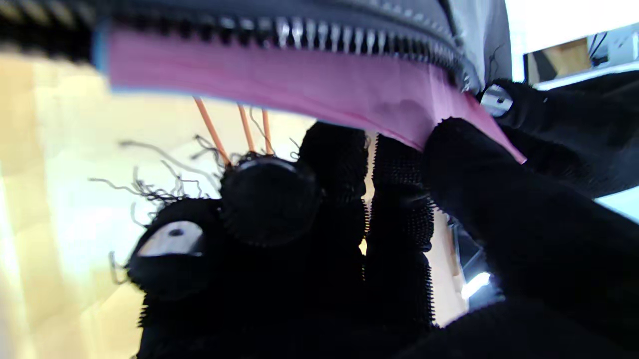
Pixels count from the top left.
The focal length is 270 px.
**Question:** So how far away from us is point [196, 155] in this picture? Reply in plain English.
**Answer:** Estimated at 18.2 inches.

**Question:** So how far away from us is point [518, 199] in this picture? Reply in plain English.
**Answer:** Estimated at 2.4 inches.

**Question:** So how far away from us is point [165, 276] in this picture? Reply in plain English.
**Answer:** Estimated at 2.7 inches.

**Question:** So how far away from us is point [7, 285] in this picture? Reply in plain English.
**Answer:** Estimated at 12.1 inches.

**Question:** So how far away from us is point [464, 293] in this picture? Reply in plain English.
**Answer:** Estimated at 41.4 inches.

